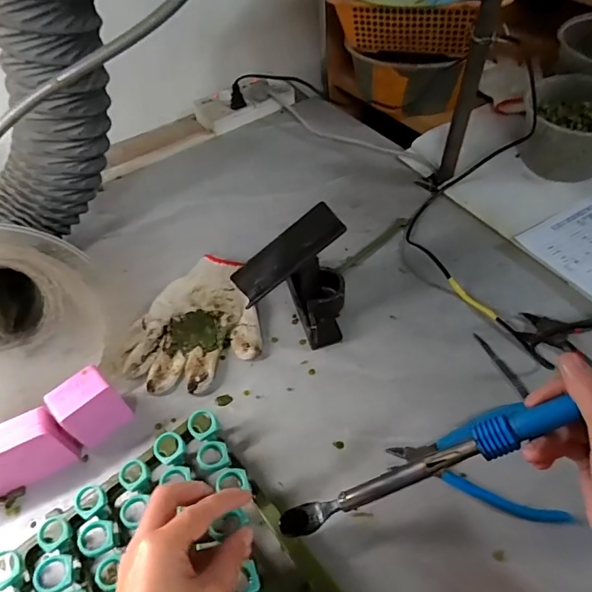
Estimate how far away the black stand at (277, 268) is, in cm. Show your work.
Edges: (247, 308), (346, 227)
True span ≈ 14.1 cm
Span in the image = √((346 - 247)² + (308 - 227)²) = 128 px
Focal length ≈ 470 px
Depth = focal length · true span / span in the image = 470 · 14.1 / 128 = 51.8 cm
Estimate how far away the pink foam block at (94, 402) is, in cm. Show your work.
Edges: (66, 380), (110, 435)
True span ≈ 7.0 cm
Span in the image = √((110 - 66)² + (435 - 380)²) = 70 px
Depth = focal length · true span / span in the image = 470 · 7.0 / 70 = 47.0 cm
